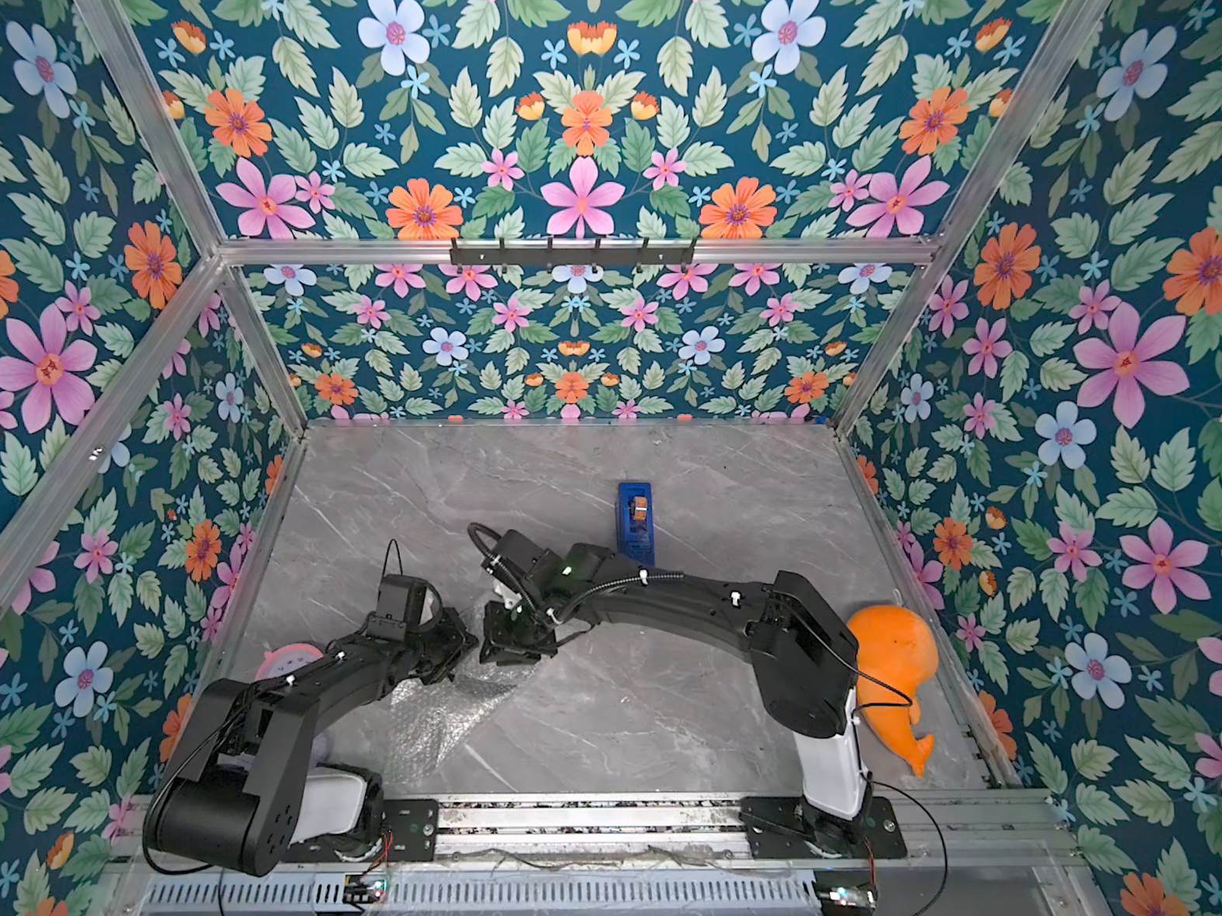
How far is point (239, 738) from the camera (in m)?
0.481
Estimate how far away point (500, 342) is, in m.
1.116
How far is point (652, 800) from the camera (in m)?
0.781
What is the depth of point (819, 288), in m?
1.025
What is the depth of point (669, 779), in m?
0.800
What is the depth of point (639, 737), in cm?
83.3
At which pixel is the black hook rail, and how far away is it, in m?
(550, 255), 0.936 m
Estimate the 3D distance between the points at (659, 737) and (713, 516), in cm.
42.4
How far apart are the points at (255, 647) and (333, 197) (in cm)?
72.5
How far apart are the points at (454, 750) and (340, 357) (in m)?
0.758
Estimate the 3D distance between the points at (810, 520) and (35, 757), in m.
1.180
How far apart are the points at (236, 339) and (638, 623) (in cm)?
89.9
